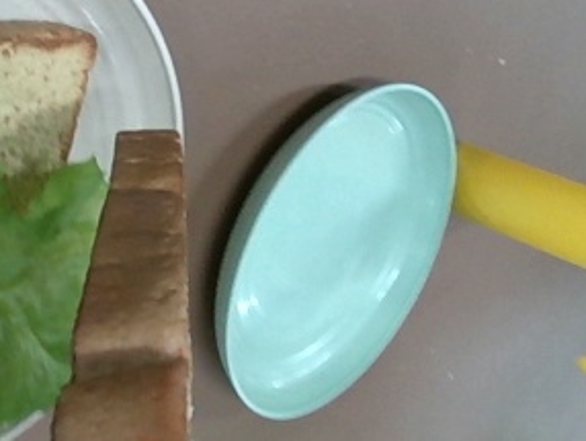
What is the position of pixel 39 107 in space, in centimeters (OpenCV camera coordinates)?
(-8.4, -3.7, 25.4)

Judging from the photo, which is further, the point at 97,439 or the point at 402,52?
the point at 402,52

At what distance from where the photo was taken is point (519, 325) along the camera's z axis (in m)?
0.84

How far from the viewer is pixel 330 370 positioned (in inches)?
20.07

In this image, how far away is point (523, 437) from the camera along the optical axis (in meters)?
1.03

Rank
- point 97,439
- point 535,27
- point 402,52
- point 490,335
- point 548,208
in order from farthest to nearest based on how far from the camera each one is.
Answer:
point 490,335 → point 535,27 → point 548,208 → point 402,52 → point 97,439

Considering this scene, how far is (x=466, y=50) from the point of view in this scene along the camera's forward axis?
526mm

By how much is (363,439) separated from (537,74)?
312mm

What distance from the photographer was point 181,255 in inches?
5.63

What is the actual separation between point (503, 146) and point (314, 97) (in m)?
0.26

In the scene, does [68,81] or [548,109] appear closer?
[68,81]

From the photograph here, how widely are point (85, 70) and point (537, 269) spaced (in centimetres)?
63.2

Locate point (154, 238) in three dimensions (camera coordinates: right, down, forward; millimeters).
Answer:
(-26, 3, 148)

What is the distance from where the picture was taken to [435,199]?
20.73 inches

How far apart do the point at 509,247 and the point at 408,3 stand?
33.1 cm

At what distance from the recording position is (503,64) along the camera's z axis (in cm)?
57.8

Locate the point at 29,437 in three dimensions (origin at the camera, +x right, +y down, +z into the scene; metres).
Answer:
(-0.117, 0.097, 0.346)

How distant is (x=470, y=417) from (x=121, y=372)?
0.76 metres

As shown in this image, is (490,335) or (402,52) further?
(490,335)

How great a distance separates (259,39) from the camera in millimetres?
366

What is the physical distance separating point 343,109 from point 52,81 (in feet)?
0.58

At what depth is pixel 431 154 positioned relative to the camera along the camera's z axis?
503 millimetres

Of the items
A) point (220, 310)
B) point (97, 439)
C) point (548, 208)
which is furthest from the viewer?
point (548, 208)
